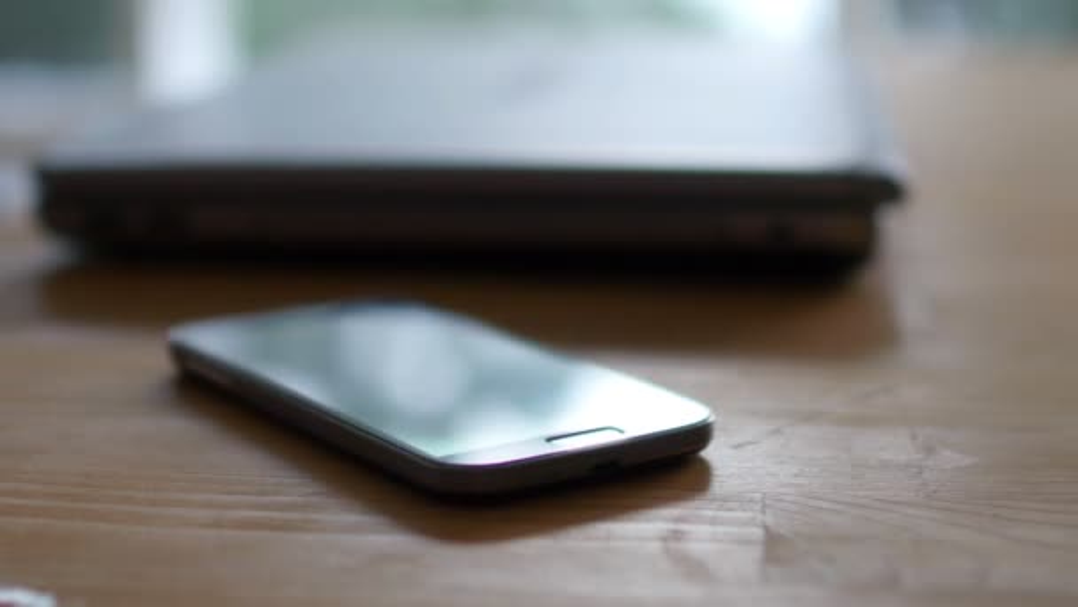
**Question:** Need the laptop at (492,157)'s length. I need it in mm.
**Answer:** 306 millimeters

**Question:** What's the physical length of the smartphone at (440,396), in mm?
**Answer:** 150 millimeters

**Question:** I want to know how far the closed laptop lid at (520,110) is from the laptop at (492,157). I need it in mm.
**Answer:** 86 millimeters

